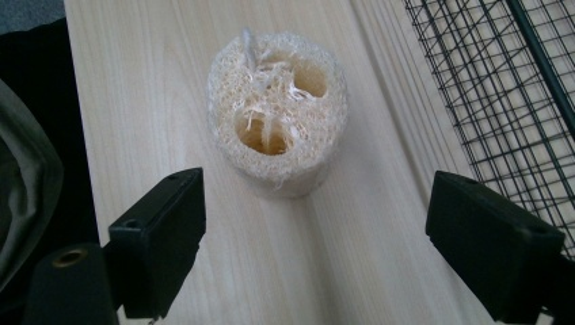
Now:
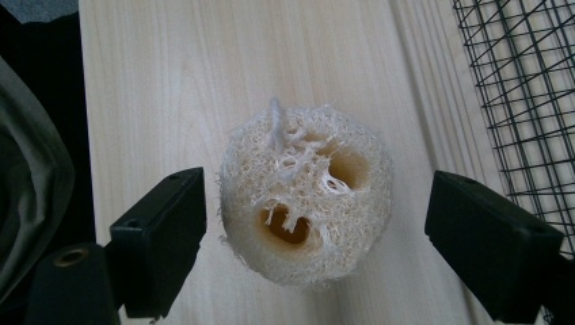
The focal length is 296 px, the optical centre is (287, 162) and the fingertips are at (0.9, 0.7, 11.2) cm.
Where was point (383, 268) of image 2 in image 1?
[357, 199]
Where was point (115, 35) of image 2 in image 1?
[101, 23]
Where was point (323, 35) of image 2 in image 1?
[286, 10]
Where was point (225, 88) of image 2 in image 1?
[204, 60]
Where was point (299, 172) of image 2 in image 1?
[270, 84]
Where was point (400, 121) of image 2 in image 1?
[360, 74]
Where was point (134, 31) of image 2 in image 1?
[118, 18]
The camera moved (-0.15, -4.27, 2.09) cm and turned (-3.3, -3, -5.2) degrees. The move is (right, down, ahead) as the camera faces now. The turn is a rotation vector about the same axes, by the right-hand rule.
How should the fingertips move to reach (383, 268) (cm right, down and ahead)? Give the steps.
In image 1: (357, 199)
Lens distortion: small
With the camera's turn undone = (357, 199) rotated by (3.3, 3, 5.2) degrees = (370, 189)
Disparity in y = 189 - 268 = -79 px
Pixels from centre = 189 - 162 = 27 px
Depth = (focal length · move down - pixels from centre · move ahead) / disparity = (296 · (-4.27) - 27 · 2.09) / (-79) = (-1263.92 - 56.43) / (-79) = -1320.35 / (-79) = 16.7 cm
Right of the camera = (x - centre x) · depth / focal length = (383 - 287) · 16.7 / 296 = 5.4 cm
Down from the camera = (y - centre y) · depth / focal length = (268 - 162) · 16.7 / 296 = 6.0 cm
From the fingertips = (right, down, depth) - fingertips = (5.4, 6.0, 16.7) - (0.9, 0.7, 11.2) = (4.5, 5.3, 5.5) cm
Between the fingers? no
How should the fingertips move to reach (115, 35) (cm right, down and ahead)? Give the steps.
In image 1: (101, 23)
Lens distortion: small
With the camera's turn undone = (101, 23) rotated by (3.3, 3, 5.2) degrees = (131, -10)
Disparity in y = -10 - 35 = -45 px
Pixels from centre = -10 - 162 = -172 px
Depth = (focal length · move down - pixels from centre · move ahead) / disparity = (296 · (-4.27) - (-172) · 2.09) / (-45) = (-1263.92 - (-359.48)) / (-45) = -904.44 / (-45) = 20.1 cm
Right of the camera = (x - centre x) · depth / focal length = (115 - 287) · 20.1 / 296 = -11.7 cm
Down from the camera = (y - centre y) · depth / focal length = (35 - 162) · 20.1 / 296 = -8.6 cm
From the fingertips = (right, down, depth) - fingertips = (-11.7, -8.6, 20.1) - (0.9, 0.7, 11.2) = (-12.6, -9.3, 8.9) cm
Between the fingers? no
